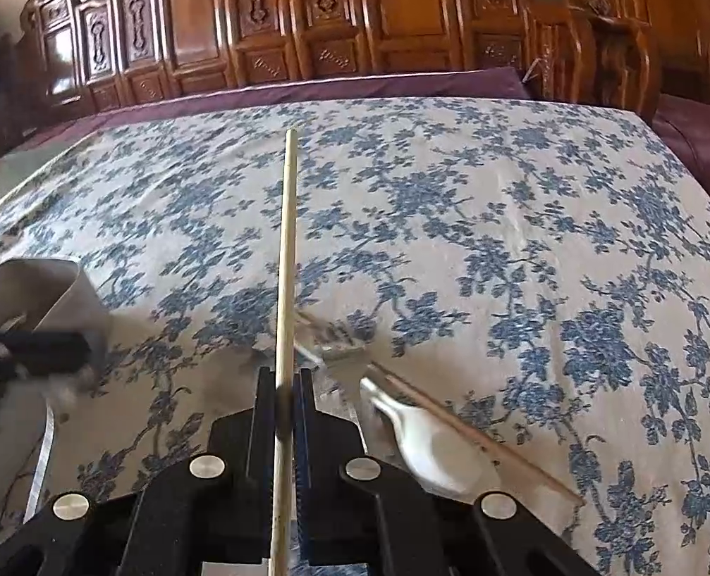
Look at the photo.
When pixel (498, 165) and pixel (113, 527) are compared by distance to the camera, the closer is pixel (113, 527).
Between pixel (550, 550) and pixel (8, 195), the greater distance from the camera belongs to pixel (8, 195).
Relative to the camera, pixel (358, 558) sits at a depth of 0.07m.
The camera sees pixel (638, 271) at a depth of 0.27m.
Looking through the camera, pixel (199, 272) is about 0.32m away.
